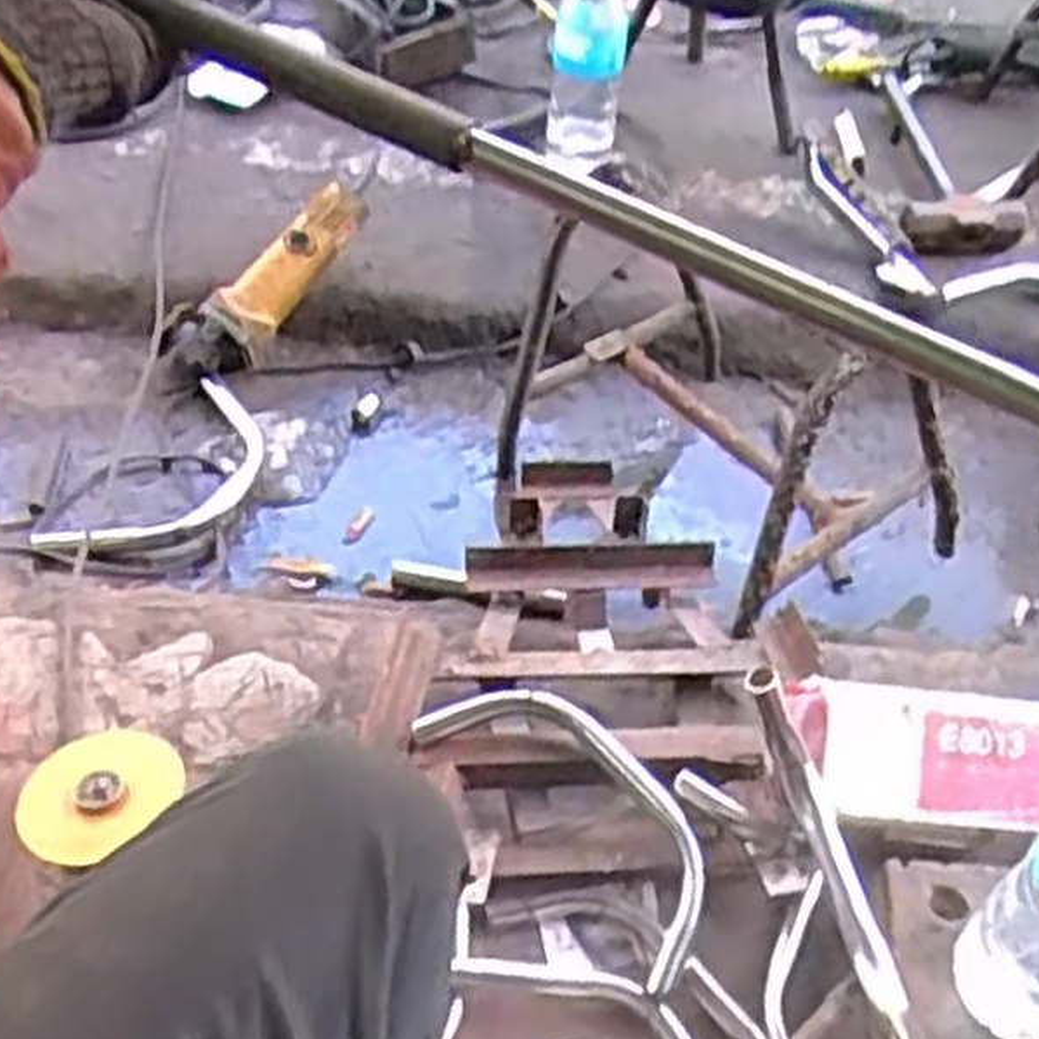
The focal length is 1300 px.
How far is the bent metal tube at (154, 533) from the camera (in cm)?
123.5
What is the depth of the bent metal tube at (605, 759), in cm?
82.2
